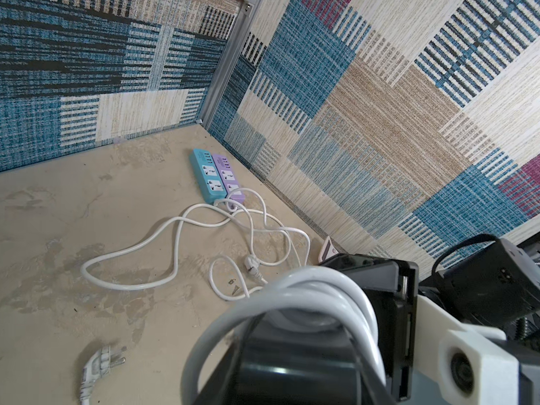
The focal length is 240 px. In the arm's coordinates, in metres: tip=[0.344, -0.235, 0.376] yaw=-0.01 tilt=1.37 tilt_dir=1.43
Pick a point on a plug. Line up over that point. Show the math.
Plug: pixel (103, 365)
Going straight down, the gripper lands at: (295, 348)
Error right in the image: about -0.080 m
Error up in the image: about 0.084 m (as if seen from straight overhead; perspective puts the point's pixel below the landing spot)
Image right, in the arm's axes = (cos(yaw), sin(yaw)) = (cos(-0.01), sin(-0.01)) = (1.000, -0.010)
Image up, in the arm's axes = (-sin(yaw), cos(yaw)) = (0.010, 1.000)
Move = error right * image right + error up * image up = -0.080 * (1.000, -0.010) + 0.084 * (0.010, 1.000) = (-0.079, 0.085) m
Goal = tip + move = (0.344, -0.235) + (-0.079, 0.085) = (0.265, -0.150) m
Distance to move = sqrt((-0.079)^2 + 0.085^2) = 0.116 m
Lined up before moving (within 0.02 m)? 0.116 >= 0.02, so no
